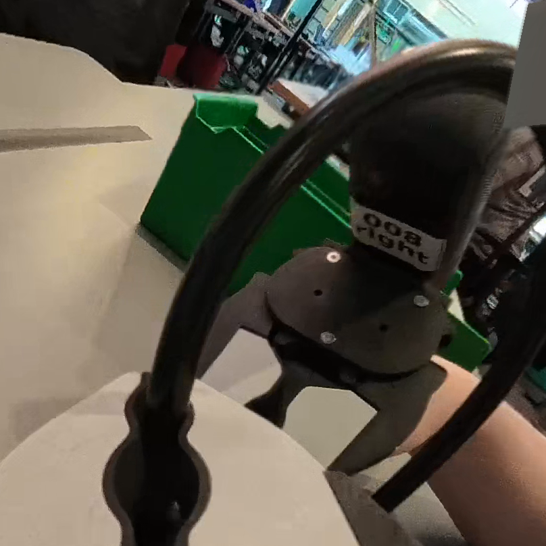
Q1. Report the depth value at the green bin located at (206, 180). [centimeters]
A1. 43.8 centimeters

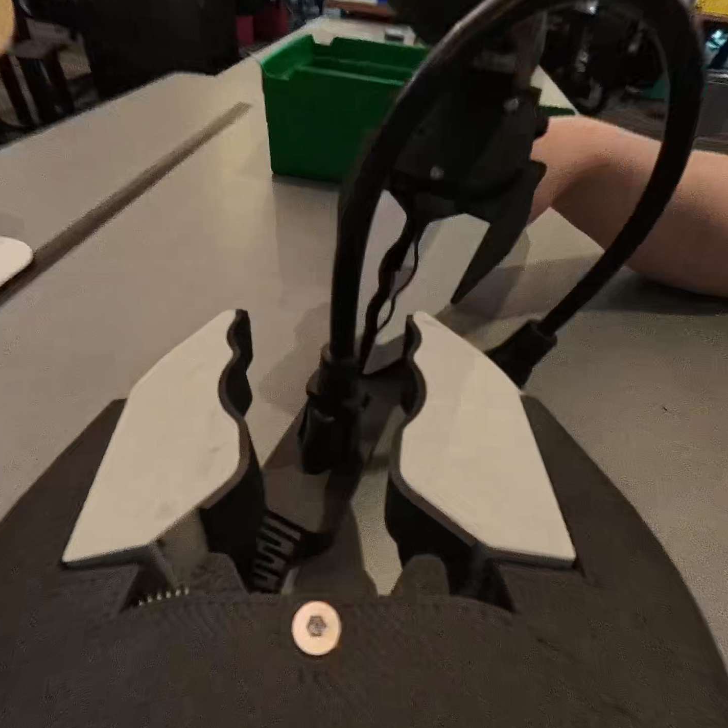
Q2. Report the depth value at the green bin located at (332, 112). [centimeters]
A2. 36.8 centimeters

